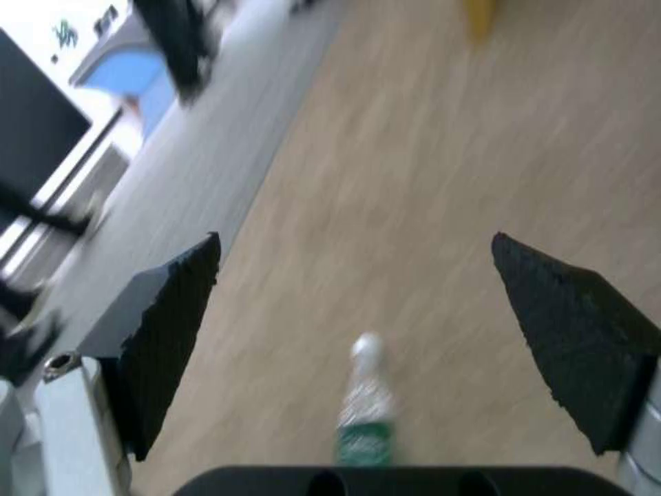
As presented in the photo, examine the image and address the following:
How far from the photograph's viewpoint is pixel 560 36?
0.496 meters

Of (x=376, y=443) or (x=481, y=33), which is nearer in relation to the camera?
(x=376, y=443)

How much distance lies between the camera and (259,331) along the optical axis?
1.931 ft

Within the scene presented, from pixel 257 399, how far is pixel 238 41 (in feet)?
7.694

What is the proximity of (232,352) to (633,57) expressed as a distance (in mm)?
668

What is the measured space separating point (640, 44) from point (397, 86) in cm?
39.4

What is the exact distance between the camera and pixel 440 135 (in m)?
0.553

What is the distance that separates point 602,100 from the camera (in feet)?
1.318

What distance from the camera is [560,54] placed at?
47.9 centimetres

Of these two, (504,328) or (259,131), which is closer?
(504,328)

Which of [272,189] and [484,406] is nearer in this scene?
[484,406]

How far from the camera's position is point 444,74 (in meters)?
0.629

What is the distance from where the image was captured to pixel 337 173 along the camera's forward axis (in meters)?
0.690

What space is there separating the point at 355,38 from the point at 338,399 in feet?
2.812

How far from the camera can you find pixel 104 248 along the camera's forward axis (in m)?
1.707

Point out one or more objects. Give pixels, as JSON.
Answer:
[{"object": "clear bottle", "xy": [365, 413]}]

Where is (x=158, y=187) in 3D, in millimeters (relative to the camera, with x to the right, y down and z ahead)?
(-863, -223, 1647)

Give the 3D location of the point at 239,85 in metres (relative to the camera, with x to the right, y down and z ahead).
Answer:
(-0.461, -0.615, 1.673)
